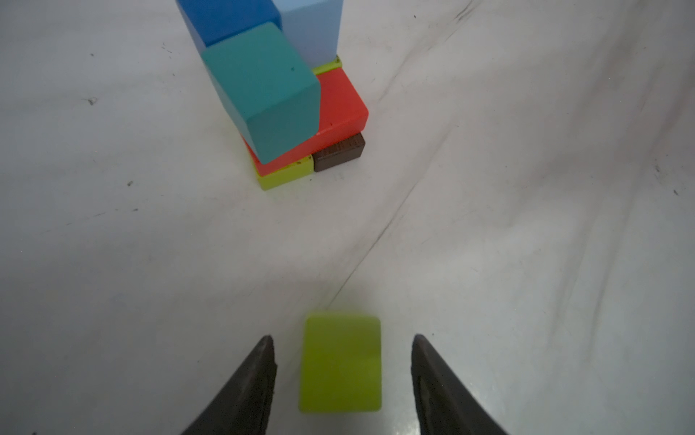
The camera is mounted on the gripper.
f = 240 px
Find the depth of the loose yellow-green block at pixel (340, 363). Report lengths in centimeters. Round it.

9 cm

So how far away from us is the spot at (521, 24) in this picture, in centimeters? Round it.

20 cm

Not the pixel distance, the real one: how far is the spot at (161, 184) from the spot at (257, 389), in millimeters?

106 mm

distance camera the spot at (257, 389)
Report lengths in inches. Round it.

3 in

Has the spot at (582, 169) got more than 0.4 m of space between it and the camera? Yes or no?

no

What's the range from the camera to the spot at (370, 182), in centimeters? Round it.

14 cm

